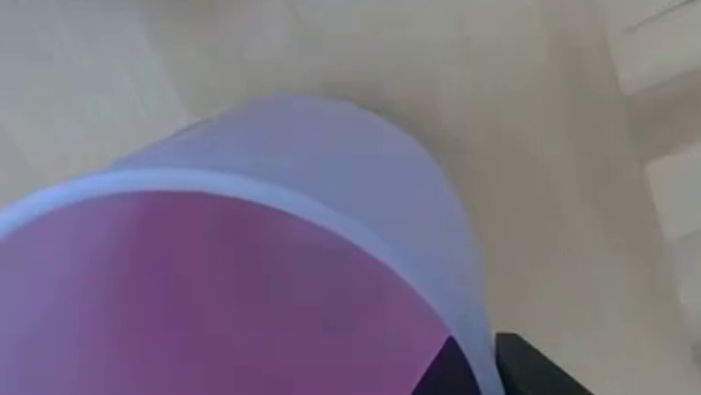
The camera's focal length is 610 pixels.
How far is point 657,120 beyond point 560,15 as seen from the camera?
Roughly 137 millimeters farther from the camera.
Check whether point 183,338 lies at a greater depth than point 649,135.
Nope
How far off is point 673,245 from whoever took this picture?
I'd estimate 299 millimeters.
At what distance from the camera does point 509,304 appear?
Roughly 170 millimeters.
Is it more than 80 millimeters from the camera to point 524,304?
Yep
